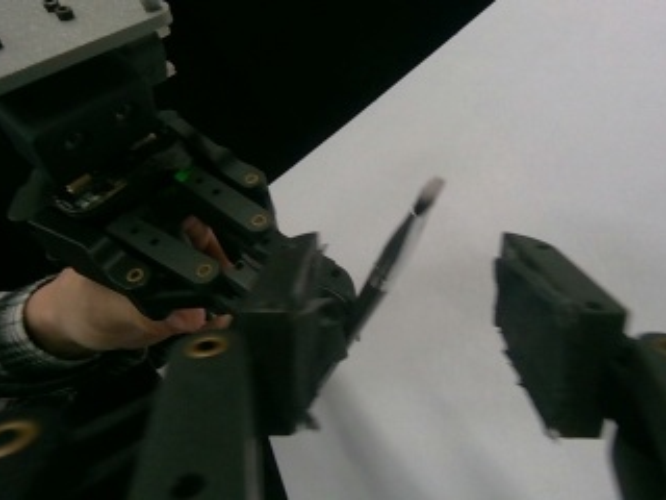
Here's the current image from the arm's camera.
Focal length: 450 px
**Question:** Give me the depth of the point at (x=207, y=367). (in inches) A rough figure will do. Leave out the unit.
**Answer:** 3

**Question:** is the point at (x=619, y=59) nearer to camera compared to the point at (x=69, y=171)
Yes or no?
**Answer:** No.

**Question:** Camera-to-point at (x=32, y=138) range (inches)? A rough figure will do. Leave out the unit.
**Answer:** 5

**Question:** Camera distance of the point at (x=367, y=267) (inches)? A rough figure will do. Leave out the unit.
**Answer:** 13

